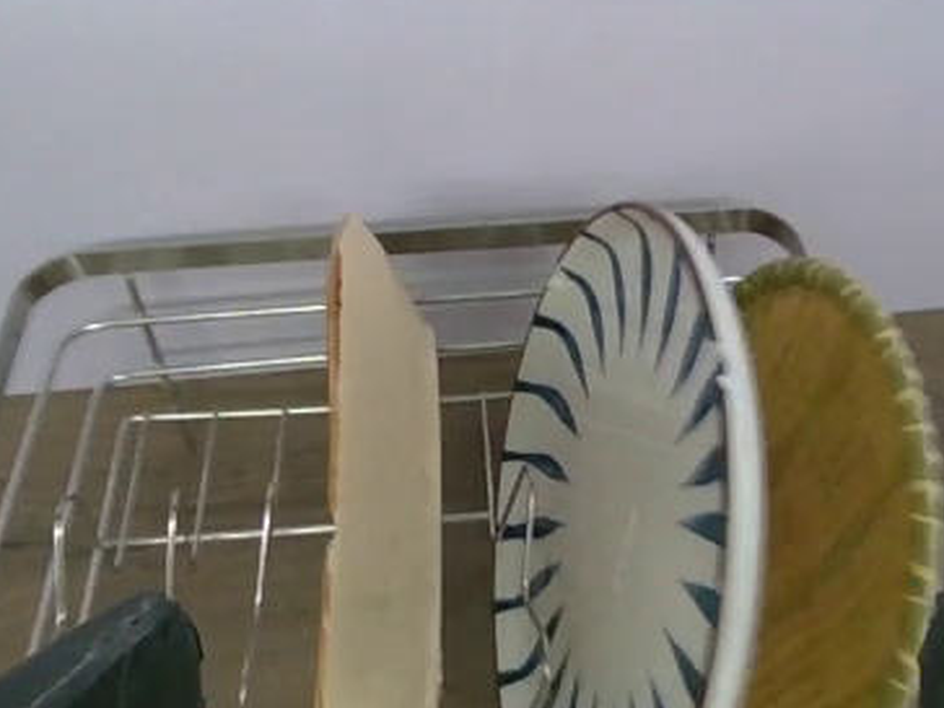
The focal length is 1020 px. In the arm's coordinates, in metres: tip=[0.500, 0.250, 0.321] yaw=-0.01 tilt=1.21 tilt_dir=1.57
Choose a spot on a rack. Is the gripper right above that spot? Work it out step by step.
Rack: pixel (130, 488)
Where the gripper would land: below the picture
Offset right in the picture ≈ -0.196 m
Offset up in the picture ≈ 0.208 m
Picture right, in the arm's axes = (cos(yaw), sin(yaw)) = (cos(-0.01), sin(-0.01)) = (1.000, -0.010)
Picture up, in the arm's axes = (-sin(yaw), cos(yaw)) = (0.010, 1.000)
Move = offset right × picture right + offset up × picture up = -0.196 × (1.000, -0.010) + 0.208 × (0.010, 1.000) = (-0.194, 0.210) m
Target = tip + move = (0.500, 0.250) + (-0.194, 0.210) = (0.306, 0.460) m
Length of the move = √((-0.194)² + 0.210²) = 0.286 m
Lined up (within 0.02 m)? 0.286 ≥ 0.02, so no
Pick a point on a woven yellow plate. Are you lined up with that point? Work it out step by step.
Woven yellow plate: pixel (841, 387)
Where the gripper would land: below the picture
Offset right in the picture ≈ 0.081 m
Offset up in the picture ≈ 0.149 m
Picture right, in the arm's axes = (cos(yaw), sin(yaw)) = (cos(-0.01), sin(-0.01)) = (1.000, -0.010)
Picture up, in the arm's axes = (-sin(yaw), cos(yaw)) = (0.010, 1.000)
Move = offset right × picture right + offset up × picture up = 0.081 × (1.000, -0.010) + 0.149 × (0.010, 1.000) = (0.082, 0.148) m
Target = tip + move = (0.500, 0.250) + (0.082, 0.148) = (0.582, 0.398) m
Length of the move = √(0.082² + 0.148²) = 0.169 m
Lined up (within 0.02 m)? 0.169 ≥ 0.02, so no
